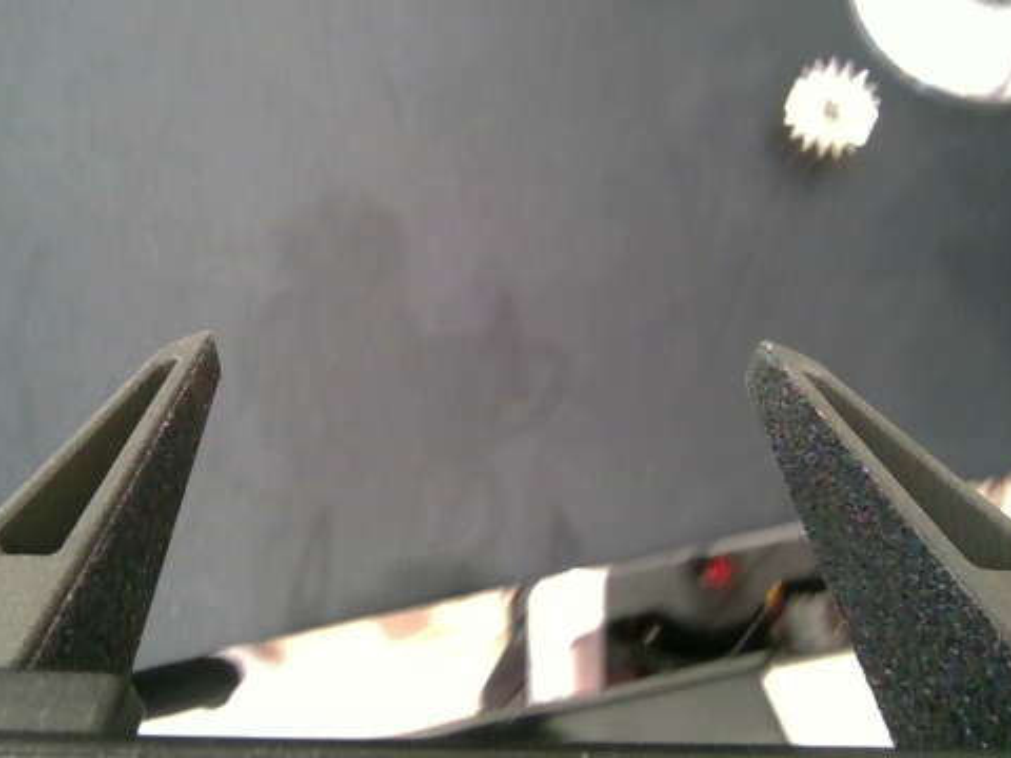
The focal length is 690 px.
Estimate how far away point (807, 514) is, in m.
0.107
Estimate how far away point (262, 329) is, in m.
0.329
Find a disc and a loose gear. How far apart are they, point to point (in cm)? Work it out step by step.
Disc: pixel (934, 51), depth ≈ 36.4 cm
Loose gear: pixel (833, 106), depth ≈ 33.5 cm
Gap in the image plane ≈ 8.3 cm
Depth gap = 36.4 − 33.5 = 2.9 cm
Distance = √(gap in the image plane² + depth gap²) = √(8.3² + 2.9²) = 8.8 cm
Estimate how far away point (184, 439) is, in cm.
10.5
